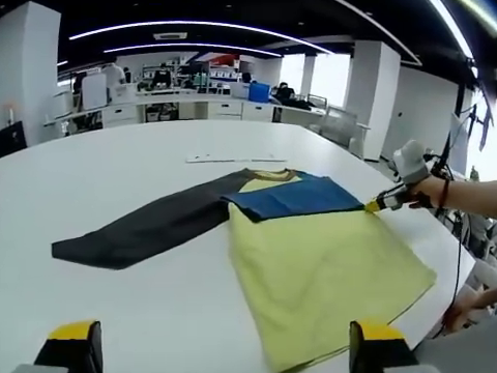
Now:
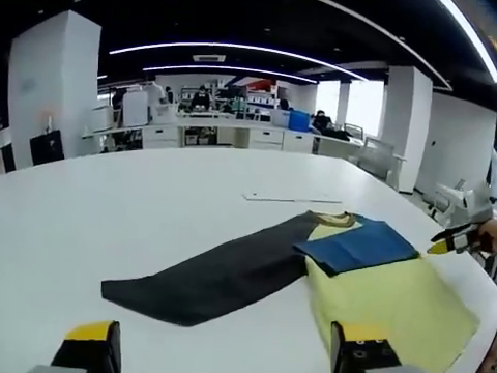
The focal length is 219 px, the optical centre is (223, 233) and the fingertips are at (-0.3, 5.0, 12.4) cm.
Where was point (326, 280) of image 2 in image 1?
[249, 224]
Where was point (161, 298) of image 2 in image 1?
[99, 249]
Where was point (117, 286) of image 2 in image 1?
[64, 245]
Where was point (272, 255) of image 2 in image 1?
[199, 204]
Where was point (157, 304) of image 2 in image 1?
[96, 254]
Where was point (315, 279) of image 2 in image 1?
[235, 222]
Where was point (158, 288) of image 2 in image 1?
[97, 241]
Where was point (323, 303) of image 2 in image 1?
[241, 244]
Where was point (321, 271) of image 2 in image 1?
[244, 217]
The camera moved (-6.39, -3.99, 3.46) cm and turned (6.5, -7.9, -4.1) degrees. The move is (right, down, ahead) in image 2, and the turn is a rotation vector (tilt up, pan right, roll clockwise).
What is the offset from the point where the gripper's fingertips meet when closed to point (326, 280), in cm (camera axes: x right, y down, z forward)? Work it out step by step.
Same point in image 1: (249, 224)
Lens distortion: too large to triangulate
Depth by eye ≈ 29.9 cm
Right of the camera ≈ 15.6 cm
Down from the camera ≈ 7.0 cm
From the fingertips = (right, down, depth) - fingertips = (15.6, 7.0, 29.9) - (-0.3, 5.0, 12.4) = (15.9, 2.0, 17.5) cm
Between the fingers? no
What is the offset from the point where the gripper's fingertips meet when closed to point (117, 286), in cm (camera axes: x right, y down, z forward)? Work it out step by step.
Same point in image 1: (64, 245)
Lens distortion: too large to triangulate
Depth by eye ≈ 27.9 cm
Right of the camera ≈ -15.0 cm
Down from the camera ≈ 7.5 cm
From the fingertips = (right, down, depth) - fingertips = (-15.0, 7.5, 27.9) - (-0.3, 5.0, 12.4) = (-14.7, 2.5, 15.5) cm
Between the fingers? no
